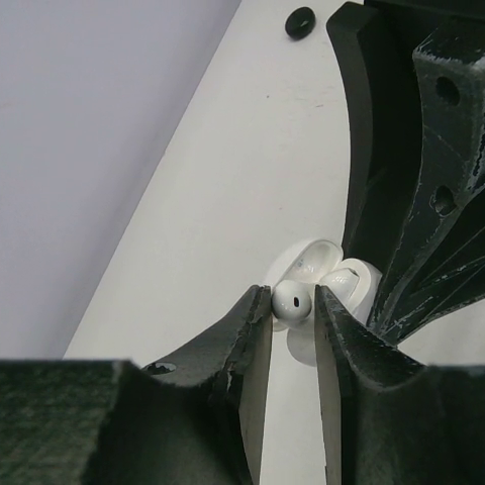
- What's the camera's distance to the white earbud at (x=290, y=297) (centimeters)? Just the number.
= 14.3
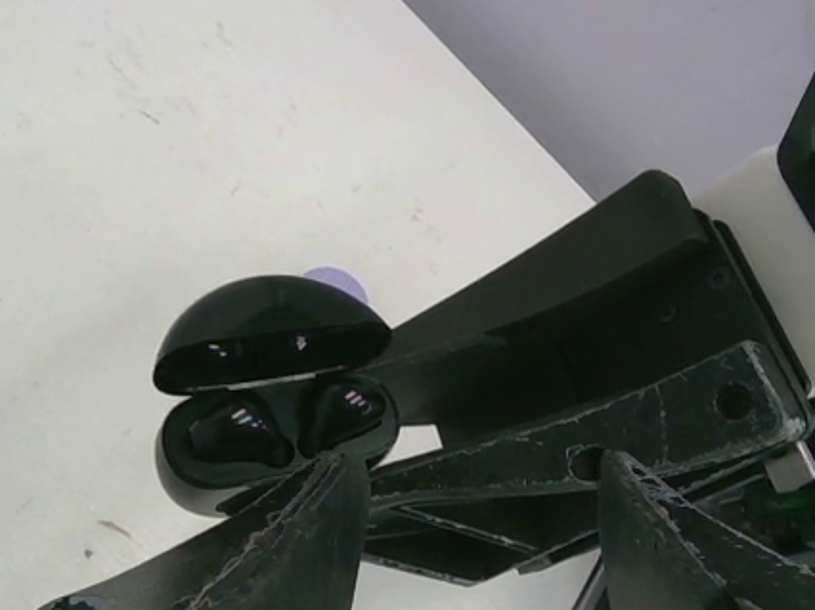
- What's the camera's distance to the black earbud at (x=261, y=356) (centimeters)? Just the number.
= 14.4
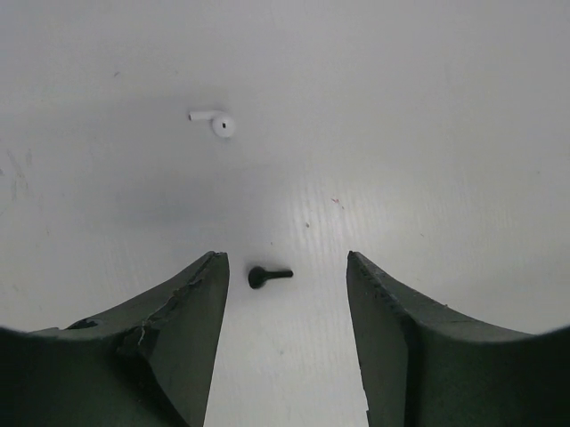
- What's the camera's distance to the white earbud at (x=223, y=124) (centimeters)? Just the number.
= 24.6
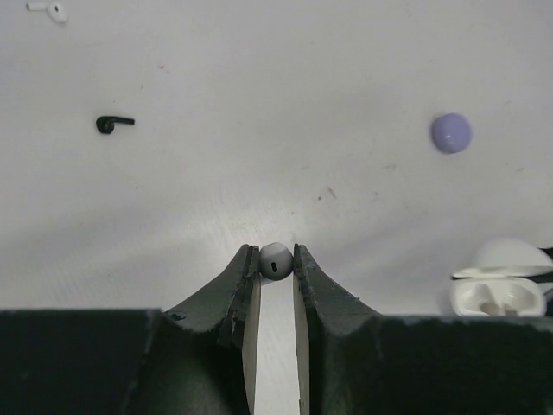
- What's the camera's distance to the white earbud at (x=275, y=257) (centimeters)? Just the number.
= 14.3
